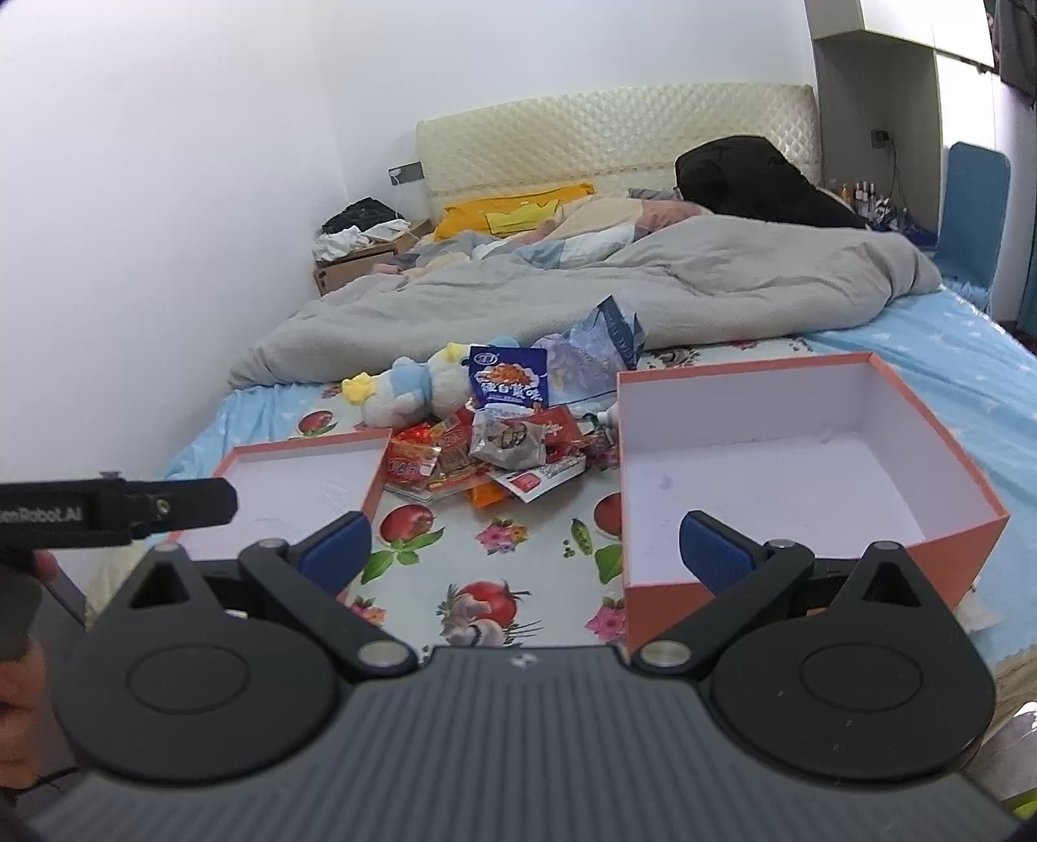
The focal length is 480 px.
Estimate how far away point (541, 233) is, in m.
1.307
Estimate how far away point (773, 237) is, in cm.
94.5
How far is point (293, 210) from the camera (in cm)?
178.2
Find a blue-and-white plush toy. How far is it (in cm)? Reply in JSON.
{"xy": [408, 388], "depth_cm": 69.1}
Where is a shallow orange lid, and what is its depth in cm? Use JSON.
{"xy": [304, 479], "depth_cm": 65.9}
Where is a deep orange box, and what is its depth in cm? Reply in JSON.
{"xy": [777, 467], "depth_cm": 52.0}
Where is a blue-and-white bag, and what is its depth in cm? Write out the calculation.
Position in the image: (509, 383)
Endpoints: (468, 376), (547, 377)
Apparent span = √((547 - 468)² + (377 - 376)²) = 79 px
True span ≈ 11.4 cm
Distance from the camera = focal length · true span / apparent span = 480 · 11.4 / 79 = 69.3 cm
